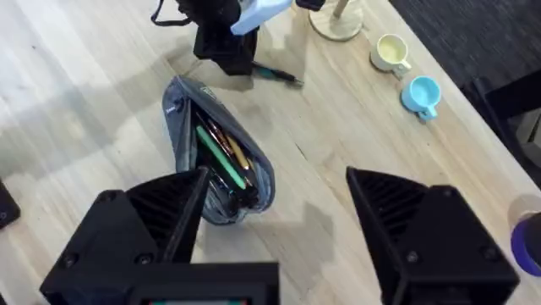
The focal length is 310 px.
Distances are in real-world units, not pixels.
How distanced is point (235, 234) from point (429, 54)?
0.471m

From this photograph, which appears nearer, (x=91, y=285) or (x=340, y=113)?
(x=91, y=285)

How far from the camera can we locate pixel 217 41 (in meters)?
0.392

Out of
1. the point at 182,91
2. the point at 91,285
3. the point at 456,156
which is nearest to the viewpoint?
the point at 91,285

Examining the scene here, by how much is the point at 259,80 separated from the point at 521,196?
19.85 inches

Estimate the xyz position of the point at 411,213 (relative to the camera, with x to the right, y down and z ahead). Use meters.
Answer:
(0.059, 0.028, 0.134)

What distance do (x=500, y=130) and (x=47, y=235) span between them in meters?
1.742

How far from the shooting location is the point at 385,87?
0.549 m

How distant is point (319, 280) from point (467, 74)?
160.2cm

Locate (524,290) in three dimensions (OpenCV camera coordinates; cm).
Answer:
(41.5, 23.5, 51.3)

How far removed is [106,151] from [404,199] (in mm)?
447

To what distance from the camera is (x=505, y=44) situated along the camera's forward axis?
1.708 m

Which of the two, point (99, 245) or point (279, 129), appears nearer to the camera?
point (99, 245)

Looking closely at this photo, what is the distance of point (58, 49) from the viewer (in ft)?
1.575

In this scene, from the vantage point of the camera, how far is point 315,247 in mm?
479

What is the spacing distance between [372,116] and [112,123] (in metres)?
0.421

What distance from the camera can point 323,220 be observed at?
0.488 m

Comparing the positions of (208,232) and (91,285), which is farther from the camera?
(208,232)

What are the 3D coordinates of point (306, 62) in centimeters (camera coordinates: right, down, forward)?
(5.5, -14.9, 53.6)

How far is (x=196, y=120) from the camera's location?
43.4 centimetres

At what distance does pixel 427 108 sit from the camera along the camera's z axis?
508 millimetres

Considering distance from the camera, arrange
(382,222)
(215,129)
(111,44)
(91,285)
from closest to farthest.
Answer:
(91,285)
(382,222)
(215,129)
(111,44)

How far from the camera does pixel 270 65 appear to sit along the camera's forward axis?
52.6 cm
